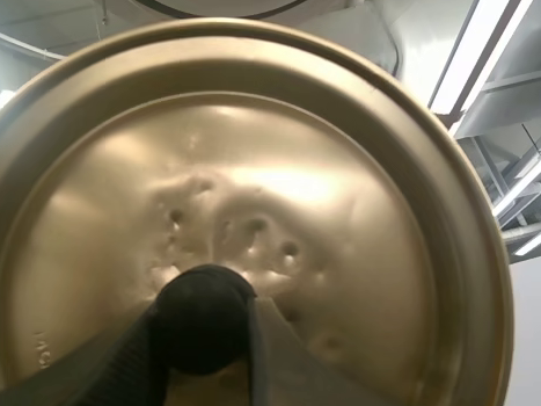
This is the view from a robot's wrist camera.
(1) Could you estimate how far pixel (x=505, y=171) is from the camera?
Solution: 3.98 m.
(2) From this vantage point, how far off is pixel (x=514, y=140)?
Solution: 3.59 m.
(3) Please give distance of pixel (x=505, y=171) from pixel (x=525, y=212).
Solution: 1.16 m.
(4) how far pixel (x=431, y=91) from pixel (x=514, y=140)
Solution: 1.92 m.
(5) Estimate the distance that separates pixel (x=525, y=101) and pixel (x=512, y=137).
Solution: 1.20 m.
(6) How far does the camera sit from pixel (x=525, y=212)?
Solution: 4.85 m.
